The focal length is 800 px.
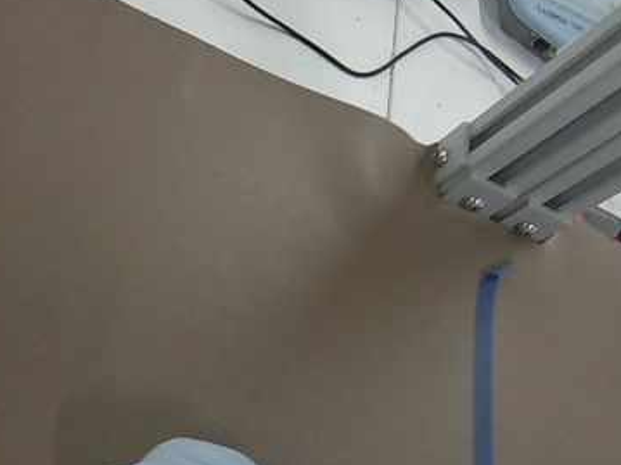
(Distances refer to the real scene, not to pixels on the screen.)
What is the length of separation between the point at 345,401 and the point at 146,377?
0.080 metres

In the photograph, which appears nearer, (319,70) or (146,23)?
(146,23)

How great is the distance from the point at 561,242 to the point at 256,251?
176mm

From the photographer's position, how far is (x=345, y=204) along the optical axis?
35.1 centimetres

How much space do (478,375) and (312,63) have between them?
268mm

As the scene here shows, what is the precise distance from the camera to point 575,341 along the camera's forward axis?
388 mm

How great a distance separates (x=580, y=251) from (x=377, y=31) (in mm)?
246

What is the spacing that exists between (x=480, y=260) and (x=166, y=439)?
0.177 metres

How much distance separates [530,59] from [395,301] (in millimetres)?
396

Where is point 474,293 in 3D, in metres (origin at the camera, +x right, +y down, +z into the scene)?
(0.073, 0.027, 0.368)

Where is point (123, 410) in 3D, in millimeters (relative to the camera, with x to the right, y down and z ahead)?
(-62, 59, 262)

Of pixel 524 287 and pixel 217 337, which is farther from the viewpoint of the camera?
pixel 524 287

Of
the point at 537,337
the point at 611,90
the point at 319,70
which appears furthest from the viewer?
the point at 319,70

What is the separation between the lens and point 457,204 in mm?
382

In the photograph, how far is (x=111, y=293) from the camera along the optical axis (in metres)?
0.277

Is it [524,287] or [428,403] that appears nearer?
[428,403]

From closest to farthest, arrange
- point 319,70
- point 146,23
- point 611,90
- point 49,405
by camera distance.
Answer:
point 49,405
point 611,90
point 146,23
point 319,70

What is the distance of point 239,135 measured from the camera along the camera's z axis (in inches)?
13.27

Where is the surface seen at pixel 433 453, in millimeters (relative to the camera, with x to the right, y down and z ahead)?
(48, 86, 319)

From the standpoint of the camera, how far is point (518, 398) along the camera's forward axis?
0.354 metres

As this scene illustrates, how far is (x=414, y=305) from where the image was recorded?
13.63 inches

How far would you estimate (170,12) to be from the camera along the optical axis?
493 millimetres

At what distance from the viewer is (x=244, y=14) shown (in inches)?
20.68
